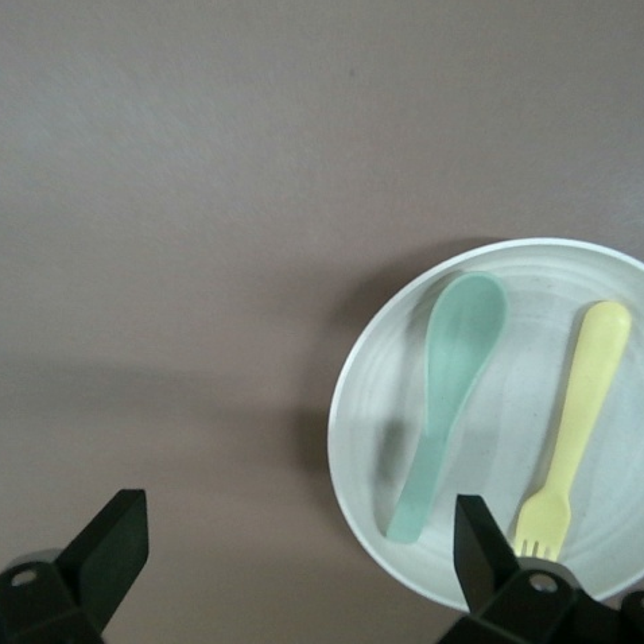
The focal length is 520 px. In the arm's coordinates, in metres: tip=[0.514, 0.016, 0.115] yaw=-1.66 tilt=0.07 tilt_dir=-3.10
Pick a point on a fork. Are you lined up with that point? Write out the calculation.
Fork: at (581, 414)
Where the gripper would land: (313, 405)
Offset right in the image: about 0.141 m
Offset up in the image: about -0.002 m
Image right, in the arm's axes = (cos(yaw), sin(yaw)) = (cos(-1.66), sin(-1.66)) = (-0.089, -0.996)
Image up, in the arm's axes = (-sin(yaw), cos(yaw)) = (0.996, -0.089)
Move = offset right * image right + offset up * image up = 0.141 * (-0.089, -0.996) + (-0.002) * (0.996, -0.089) = (-0.015, -0.140) m
Target = tip + move = (0.514, 0.016) + (-0.015, -0.140) = (0.499, -0.124) m
Distance to move = sqrt((-0.015)^2 + (-0.140)^2) = 0.141 m
Lined up (within 0.02 m)? 0.141 >= 0.02, so no
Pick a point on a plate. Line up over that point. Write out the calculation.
Plate: at (523, 403)
Where the gripper would land: (313, 405)
Offset right in the image: about 0.115 m
Offset up in the image: about -0.001 m
Image right, in the arm's axes = (cos(yaw), sin(yaw)) = (cos(-1.66), sin(-1.66)) = (-0.089, -0.996)
Image up, in the arm's axes = (-sin(yaw), cos(yaw)) = (0.996, -0.089)
Move = offset right * image right + offset up * image up = 0.115 * (-0.089, -0.996) + (-0.001) * (0.996, -0.089) = (-0.011, -0.114) m
Target = tip + move = (0.514, 0.016) + (-0.011, -0.114) = (0.503, -0.098) m
Distance to move = sqrt((-0.011)^2 + (-0.114)^2) = 0.115 m
Lined up before the move (within 0.02 m)? 0.115 >= 0.02, so no
